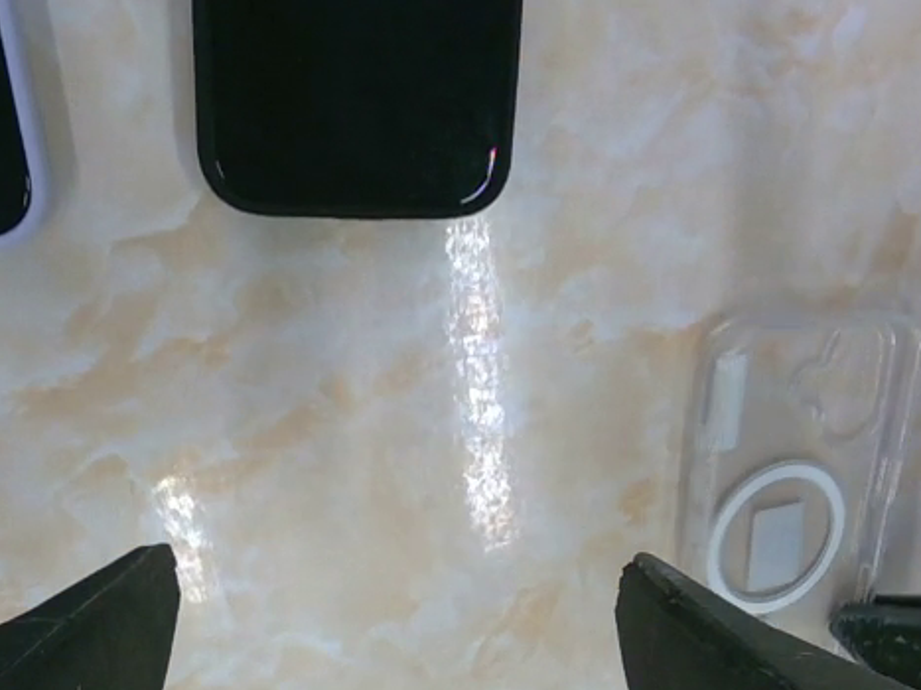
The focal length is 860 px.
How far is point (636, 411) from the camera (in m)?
0.256
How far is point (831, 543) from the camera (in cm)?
29.4
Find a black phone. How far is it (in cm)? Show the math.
Pixel: (355, 89)
Opposite edges: (198, 105), (515, 105)
Apparent size = 515 - 198 = 317 px
True size ≈ 7.6 cm
Depth = focal length · true size / apparent size = 860 · 7.6 / 317 = 20.6 cm
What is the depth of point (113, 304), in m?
0.207
